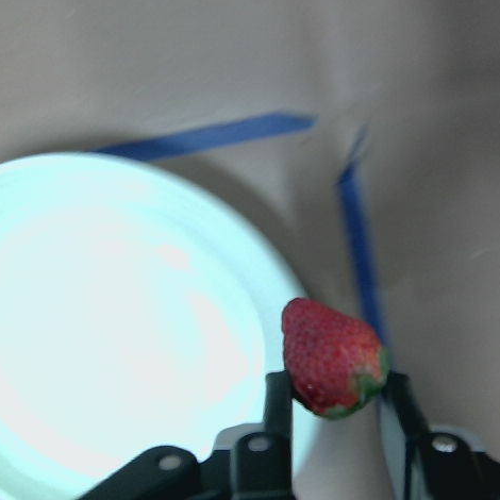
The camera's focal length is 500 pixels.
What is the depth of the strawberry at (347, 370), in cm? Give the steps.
Actual span ~ 3.2 cm
Edges: (284, 345), (383, 385)
Span in pixels = sqrt((383 - 284)**2 + (385 - 345)**2) = 107 px
Depth = focal length * actual span / span in pixels = 500 * 3.2 / 107 = 15.0 cm
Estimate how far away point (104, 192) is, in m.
0.213
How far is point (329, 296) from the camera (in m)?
0.238
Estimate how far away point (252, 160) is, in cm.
21.9
